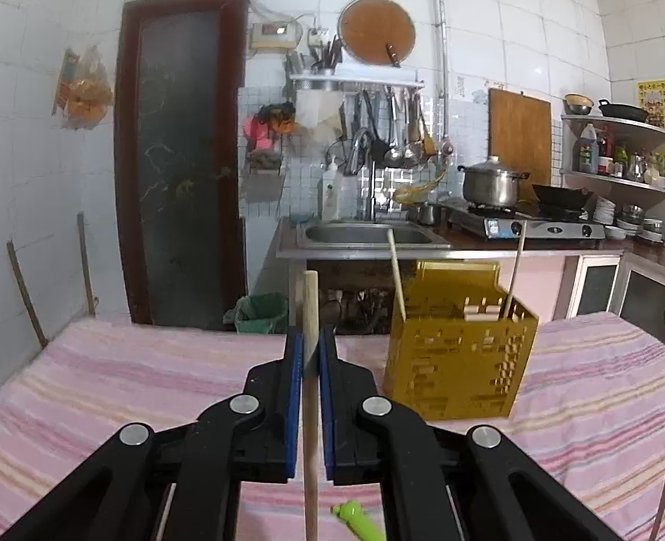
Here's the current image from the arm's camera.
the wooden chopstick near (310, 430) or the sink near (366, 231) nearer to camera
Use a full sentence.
Of the wooden chopstick near (310, 430) and the sink near (366, 231), the camera is closer to the wooden chopstick.
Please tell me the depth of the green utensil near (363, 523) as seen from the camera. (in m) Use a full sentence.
Relative to the camera, the green utensil near (363, 523) sits at a depth of 0.23 metres.
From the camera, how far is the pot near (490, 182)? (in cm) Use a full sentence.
In camera coordinates, the pot near (490, 182) has a depth of 125 centimetres.
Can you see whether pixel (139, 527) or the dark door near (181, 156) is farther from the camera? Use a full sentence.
Of pixel (139, 527) and the dark door near (181, 156), the one with the larger depth is the dark door near (181, 156).
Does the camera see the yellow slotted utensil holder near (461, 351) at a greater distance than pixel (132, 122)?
no
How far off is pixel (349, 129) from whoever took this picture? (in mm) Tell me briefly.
The camera is separated from pixel (349, 129) by 1448 millimetres.
